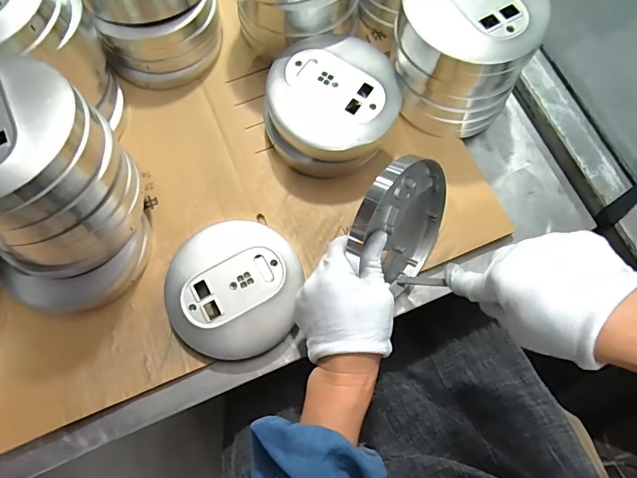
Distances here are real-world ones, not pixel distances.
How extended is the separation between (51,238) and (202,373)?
0.181 metres

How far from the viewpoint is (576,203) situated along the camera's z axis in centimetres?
44.8

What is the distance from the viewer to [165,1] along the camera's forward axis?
1.420 ft

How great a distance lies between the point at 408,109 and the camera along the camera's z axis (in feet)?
1.499

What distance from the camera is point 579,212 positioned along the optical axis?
0.445 meters

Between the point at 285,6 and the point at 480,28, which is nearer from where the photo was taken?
the point at 480,28

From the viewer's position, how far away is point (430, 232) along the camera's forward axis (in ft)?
1.379

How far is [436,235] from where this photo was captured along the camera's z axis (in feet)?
1.381

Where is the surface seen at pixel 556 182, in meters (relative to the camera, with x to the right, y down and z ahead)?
(0.259, -0.062, 0.456)

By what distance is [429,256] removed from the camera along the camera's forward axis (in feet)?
1.412

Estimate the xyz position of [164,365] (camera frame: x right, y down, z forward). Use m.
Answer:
(-0.146, 0.120, 0.398)

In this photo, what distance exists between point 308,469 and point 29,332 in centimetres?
30.3

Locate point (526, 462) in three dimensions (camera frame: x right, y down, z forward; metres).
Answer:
(0.193, 0.208, 0.389)

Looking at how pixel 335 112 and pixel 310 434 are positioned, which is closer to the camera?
pixel 310 434

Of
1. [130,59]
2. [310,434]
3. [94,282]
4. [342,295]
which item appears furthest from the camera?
[130,59]

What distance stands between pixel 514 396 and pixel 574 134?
28.6 cm

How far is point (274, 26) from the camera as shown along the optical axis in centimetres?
44.2

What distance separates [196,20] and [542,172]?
41.2cm

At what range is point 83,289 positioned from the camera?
1.312 feet

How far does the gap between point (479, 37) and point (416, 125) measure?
0.119m

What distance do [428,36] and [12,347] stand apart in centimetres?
47.9

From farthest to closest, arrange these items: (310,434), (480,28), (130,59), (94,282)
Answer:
(130,59), (94,282), (480,28), (310,434)

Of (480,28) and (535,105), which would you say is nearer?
(480,28)
